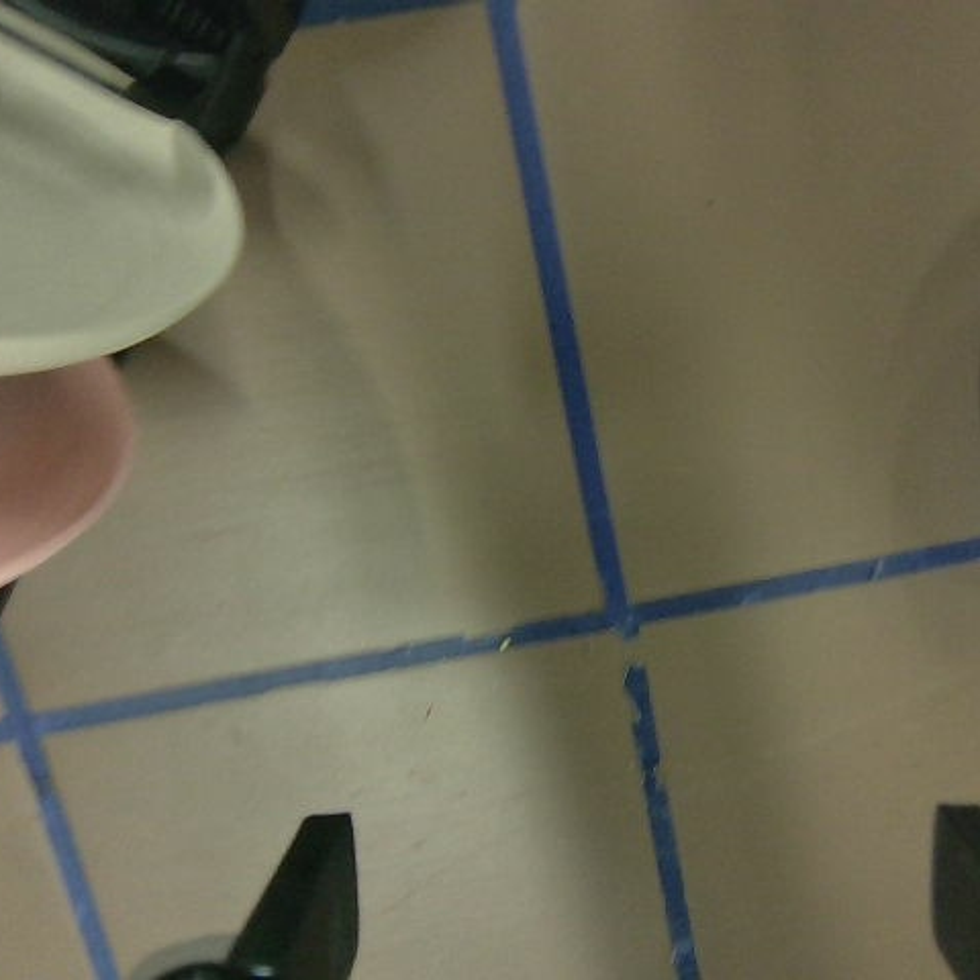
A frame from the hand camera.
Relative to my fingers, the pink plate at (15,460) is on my left.
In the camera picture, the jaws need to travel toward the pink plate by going up.
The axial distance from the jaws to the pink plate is 5 inches.
